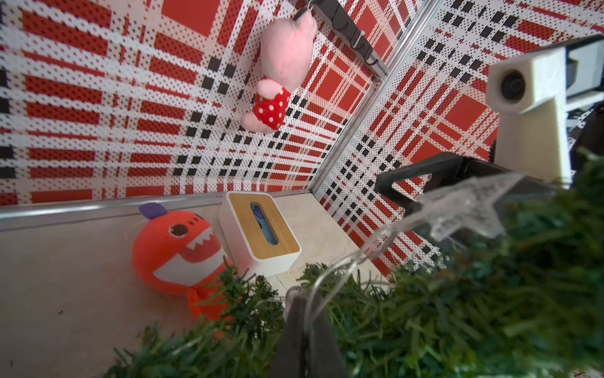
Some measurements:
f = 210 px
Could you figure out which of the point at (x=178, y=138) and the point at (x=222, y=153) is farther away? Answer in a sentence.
Depth comparison of the point at (x=178, y=138) and the point at (x=222, y=153): the farther is the point at (x=222, y=153).

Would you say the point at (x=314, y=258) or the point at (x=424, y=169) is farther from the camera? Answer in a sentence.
Out of the point at (x=314, y=258) and the point at (x=424, y=169), the one further from the camera is the point at (x=314, y=258).

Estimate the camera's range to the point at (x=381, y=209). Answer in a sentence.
Judging by eye, the point at (x=381, y=209) is 73.4 centimetres from the camera.

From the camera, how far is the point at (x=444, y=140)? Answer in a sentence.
The distance from the camera to the point at (x=444, y=140) is 61.4 centimetres.

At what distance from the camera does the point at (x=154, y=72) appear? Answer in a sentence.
The camera depth at the point at (x=154, y=72) is 32.7 centimetres.

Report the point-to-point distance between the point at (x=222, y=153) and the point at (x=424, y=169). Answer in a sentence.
The distance separating the point at (x=222, y=153) and the point at (x=424, y=169) is roughly 46.1 centimetres.

